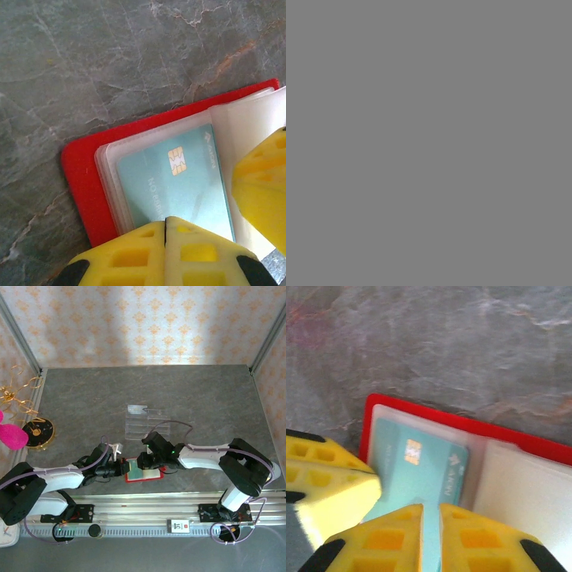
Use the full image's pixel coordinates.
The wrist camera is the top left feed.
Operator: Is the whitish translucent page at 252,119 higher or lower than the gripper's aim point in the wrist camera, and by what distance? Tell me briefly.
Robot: 2.7 centimetres up in the tool frame.
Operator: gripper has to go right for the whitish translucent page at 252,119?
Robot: yes
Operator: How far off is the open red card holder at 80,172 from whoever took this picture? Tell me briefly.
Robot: Depth: 7.9 centimetres.
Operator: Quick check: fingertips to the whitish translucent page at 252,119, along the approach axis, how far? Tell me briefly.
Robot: Around 5.5 centimetres to go.
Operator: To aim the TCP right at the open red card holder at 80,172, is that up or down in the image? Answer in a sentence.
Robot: Go up.
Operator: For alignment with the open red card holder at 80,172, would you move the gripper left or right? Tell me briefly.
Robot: Confirmed: left.
